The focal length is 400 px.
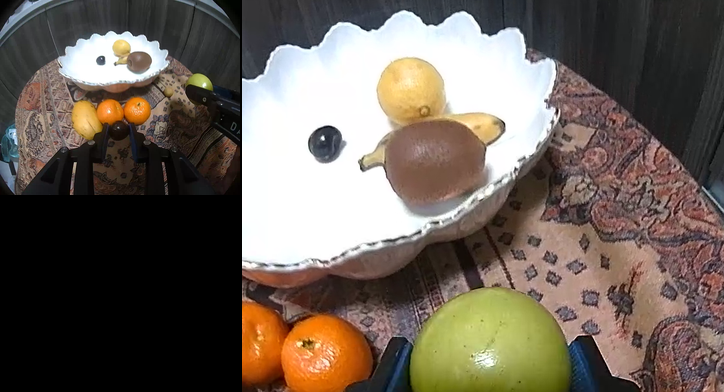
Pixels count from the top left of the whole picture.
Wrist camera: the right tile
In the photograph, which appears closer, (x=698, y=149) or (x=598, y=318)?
(x=598, y=318)

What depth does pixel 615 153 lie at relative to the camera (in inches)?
11.28

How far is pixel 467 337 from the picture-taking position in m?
0.100

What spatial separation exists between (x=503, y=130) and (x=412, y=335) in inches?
6.20

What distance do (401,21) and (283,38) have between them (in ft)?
0.786

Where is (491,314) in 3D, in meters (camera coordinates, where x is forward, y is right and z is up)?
(0.105, 0.002, -0.032)

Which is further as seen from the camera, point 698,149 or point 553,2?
point 553,2

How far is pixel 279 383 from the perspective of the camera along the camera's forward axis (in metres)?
0.185

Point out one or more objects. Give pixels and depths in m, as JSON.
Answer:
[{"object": "large round green apple", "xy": [490, 360], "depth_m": 0.095}]

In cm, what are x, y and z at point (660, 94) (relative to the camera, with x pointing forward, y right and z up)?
(37.4, 18.0, 10.8)

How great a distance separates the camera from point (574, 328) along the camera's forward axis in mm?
200

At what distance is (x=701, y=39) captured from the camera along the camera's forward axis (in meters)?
0.293

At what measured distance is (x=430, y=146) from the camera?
0.231 meters

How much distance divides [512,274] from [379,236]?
0.292 feet

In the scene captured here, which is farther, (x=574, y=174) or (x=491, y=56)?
(x=491, y=56)

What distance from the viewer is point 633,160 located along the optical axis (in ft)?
0.899

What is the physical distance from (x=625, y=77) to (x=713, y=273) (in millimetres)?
281

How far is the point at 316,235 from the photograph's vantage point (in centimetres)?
25.3
